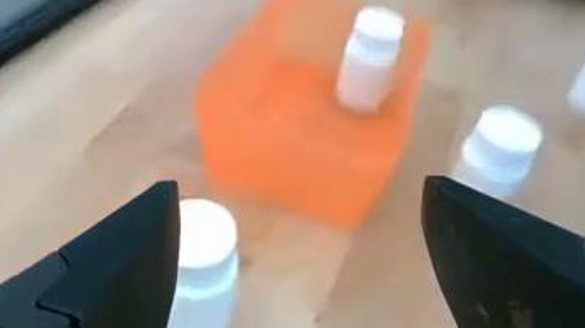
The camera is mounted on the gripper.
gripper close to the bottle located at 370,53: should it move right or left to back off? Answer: Left
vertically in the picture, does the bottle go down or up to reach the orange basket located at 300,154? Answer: Down
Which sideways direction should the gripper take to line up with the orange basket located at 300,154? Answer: Right
